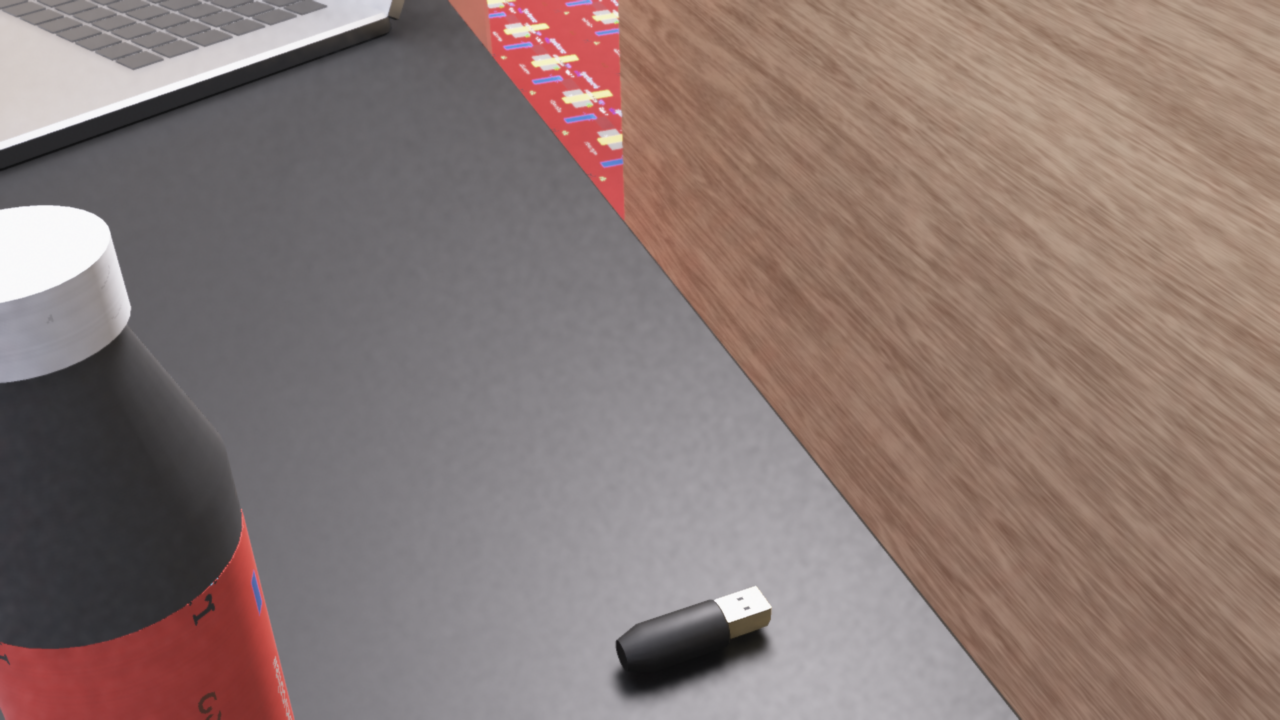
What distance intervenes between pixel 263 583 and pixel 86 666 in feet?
0.435

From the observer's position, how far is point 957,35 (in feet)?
2.231

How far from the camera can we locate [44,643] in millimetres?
206

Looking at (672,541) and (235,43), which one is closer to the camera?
(672,541)

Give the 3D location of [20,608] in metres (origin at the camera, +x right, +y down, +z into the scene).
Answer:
(-0.095, 0.038, 0.202)

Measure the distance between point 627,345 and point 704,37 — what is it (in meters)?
0.622

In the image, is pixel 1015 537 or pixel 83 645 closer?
pixel 83 645

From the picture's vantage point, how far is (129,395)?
0.662ft

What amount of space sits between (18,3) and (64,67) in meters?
0.108

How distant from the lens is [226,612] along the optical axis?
223mm

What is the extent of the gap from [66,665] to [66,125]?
0.414m

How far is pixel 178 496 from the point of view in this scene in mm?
208

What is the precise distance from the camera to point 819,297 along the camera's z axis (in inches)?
35.74

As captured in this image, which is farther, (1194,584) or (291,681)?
(1194,584)

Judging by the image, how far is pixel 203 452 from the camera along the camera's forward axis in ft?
0.706

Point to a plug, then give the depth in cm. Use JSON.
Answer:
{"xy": [691, 631], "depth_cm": 31.0}

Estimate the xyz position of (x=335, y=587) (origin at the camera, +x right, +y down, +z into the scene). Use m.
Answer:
(-0.079, 0.059, 0.339)

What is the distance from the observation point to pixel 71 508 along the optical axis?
197 millimetres
